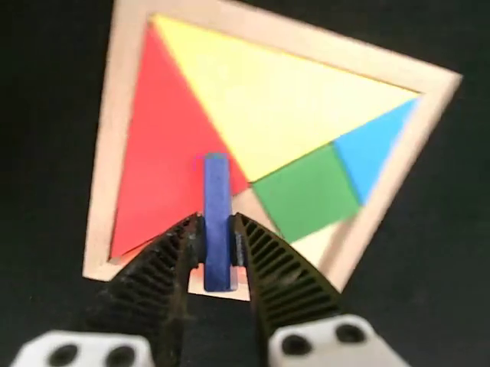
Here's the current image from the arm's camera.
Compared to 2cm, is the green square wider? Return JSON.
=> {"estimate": true}
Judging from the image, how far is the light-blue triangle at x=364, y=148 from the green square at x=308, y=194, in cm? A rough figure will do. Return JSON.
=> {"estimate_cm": 3}
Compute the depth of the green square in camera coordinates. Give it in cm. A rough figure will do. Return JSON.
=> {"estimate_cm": 15}
